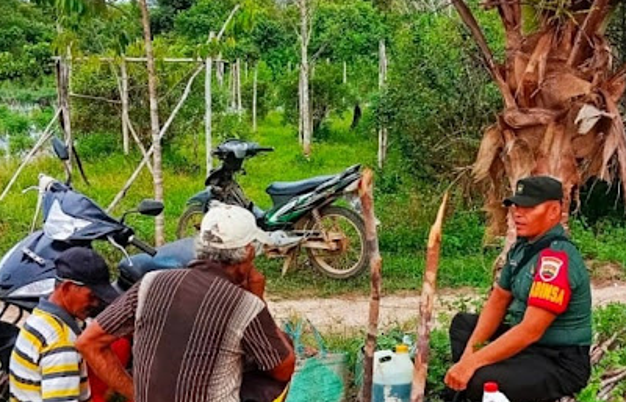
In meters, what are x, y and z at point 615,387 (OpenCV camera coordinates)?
(1.65, 1.02, 4.53)

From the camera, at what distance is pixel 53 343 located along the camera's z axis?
3698 mm

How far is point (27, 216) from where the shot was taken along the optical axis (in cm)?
898

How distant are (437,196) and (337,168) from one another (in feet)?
15.1

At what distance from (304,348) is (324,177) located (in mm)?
2672

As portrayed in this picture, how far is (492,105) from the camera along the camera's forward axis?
9.32 metres

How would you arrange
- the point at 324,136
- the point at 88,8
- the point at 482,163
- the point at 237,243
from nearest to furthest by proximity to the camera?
the point at 237,243 → the point at 482,163 → the point at 88,8 → the point at 324,136

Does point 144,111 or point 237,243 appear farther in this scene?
point 144,111

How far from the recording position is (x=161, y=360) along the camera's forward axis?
3.28 metres

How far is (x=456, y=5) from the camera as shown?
5225 millimetres

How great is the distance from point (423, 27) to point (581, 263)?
22.5 ft

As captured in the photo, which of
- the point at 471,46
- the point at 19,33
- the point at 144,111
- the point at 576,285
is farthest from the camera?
the point at 19,33

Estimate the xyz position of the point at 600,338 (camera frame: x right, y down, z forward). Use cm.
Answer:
(180, 86, 519)

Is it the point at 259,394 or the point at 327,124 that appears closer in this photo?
the point at 259,394

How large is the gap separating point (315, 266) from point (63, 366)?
4.01 metres

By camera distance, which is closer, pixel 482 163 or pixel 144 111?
pixel 482 163

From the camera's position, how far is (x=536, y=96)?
494 centimetres

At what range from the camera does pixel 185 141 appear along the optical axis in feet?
44.4

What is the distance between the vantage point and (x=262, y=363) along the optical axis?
3.39 m

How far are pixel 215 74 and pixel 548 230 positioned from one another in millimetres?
13263

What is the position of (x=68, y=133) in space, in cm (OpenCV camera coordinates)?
(-243, -67, 818)

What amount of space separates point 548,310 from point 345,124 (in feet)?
52.7

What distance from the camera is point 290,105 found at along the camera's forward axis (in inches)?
714
